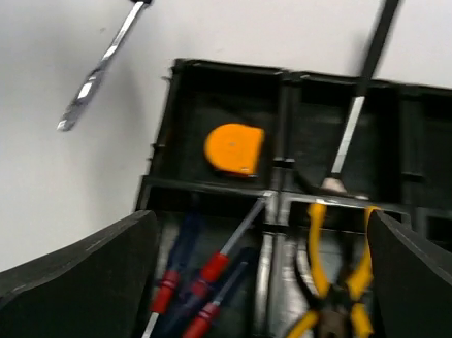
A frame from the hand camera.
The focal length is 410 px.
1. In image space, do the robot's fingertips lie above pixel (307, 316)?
yes
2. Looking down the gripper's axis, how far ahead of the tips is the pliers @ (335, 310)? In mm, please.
roughly 51 mm
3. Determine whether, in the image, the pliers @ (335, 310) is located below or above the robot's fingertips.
below
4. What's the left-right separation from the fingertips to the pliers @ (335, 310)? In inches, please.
right 2 in
